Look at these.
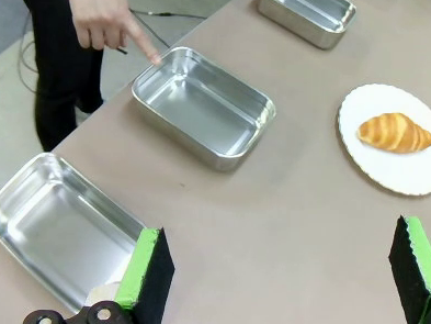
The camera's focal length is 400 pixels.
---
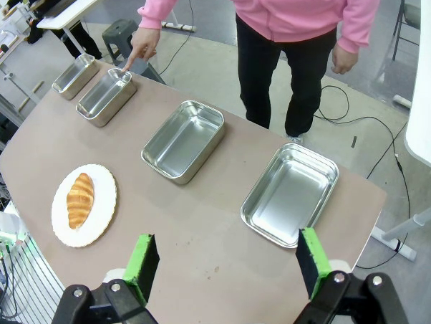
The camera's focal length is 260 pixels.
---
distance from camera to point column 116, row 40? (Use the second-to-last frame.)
546 mm.
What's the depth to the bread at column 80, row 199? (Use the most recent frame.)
570 mm.
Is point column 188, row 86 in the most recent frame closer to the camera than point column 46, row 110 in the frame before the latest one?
No.
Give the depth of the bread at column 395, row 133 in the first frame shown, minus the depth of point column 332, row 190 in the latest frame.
100 mm.
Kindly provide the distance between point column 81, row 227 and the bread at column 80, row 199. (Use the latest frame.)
70 mm.
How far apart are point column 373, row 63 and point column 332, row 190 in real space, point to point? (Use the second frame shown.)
1787 mm.
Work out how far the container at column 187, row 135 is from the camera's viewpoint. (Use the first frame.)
513 mm.
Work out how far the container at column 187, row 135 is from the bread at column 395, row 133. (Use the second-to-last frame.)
330 mm.
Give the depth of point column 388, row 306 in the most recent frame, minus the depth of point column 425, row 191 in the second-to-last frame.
-503 mm.
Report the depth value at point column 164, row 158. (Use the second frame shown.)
615 mm.
